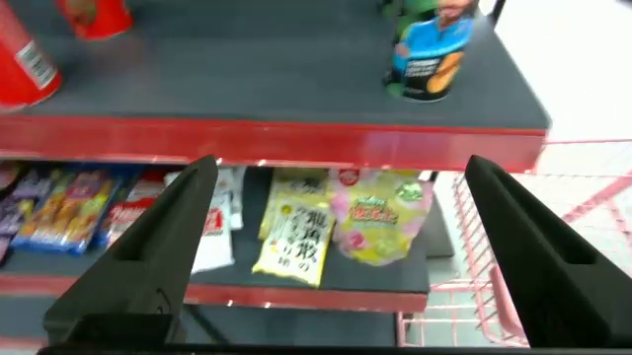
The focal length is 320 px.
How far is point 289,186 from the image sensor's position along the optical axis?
2.362ft

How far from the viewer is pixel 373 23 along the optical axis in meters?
0.391

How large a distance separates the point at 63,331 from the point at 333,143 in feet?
0.771

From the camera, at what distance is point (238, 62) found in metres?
0.341

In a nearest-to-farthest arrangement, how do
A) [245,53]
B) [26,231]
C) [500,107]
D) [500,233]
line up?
[500,233] → [500,107] → [245,53] → [26,231]

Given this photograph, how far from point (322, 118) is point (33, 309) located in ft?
3.803

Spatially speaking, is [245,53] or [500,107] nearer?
[500,107]

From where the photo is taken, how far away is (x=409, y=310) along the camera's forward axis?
617 millimetres

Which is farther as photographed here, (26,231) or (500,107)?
(26,231)

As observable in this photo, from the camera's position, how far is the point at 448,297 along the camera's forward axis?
104.5cm

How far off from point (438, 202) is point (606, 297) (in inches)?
49.83

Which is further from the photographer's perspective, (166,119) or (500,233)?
(166,119)

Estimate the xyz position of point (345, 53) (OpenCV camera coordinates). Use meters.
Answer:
(0.033, -0.132, 0.345)

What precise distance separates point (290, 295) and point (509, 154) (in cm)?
46.4

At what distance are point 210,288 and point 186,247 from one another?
0.576 m

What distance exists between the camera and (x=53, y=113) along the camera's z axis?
0.294m

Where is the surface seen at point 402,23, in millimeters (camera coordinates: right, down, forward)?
(66, -116, 242)

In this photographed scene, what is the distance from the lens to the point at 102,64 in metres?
0.351

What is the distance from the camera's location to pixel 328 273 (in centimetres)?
62.1

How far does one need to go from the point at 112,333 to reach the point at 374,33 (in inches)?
15.10

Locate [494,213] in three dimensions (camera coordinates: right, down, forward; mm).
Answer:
(59, 12, 107)

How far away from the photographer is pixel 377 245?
1.925 ft

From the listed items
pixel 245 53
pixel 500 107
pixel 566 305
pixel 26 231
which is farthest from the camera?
pixel 26 231
